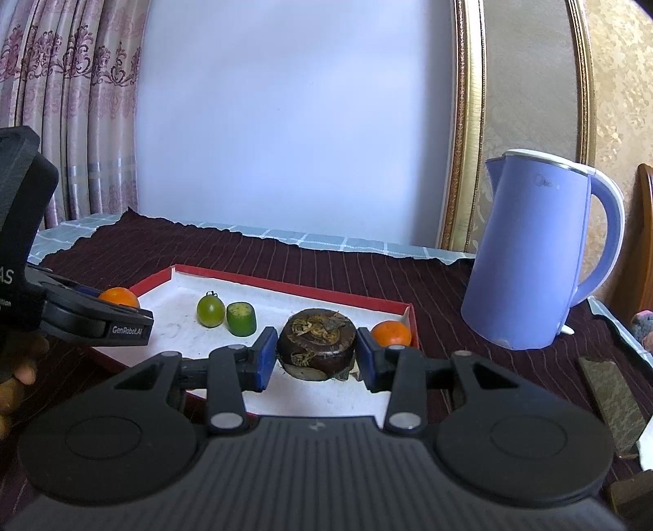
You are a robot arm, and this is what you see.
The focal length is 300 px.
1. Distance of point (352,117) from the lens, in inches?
31.4 in
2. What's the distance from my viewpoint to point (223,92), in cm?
88.9 cm
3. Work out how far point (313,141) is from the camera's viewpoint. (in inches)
33.7 in
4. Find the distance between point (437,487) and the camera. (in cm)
3.7 cm
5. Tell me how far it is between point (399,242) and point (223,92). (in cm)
76.1 cm
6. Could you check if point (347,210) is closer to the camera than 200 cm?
yep
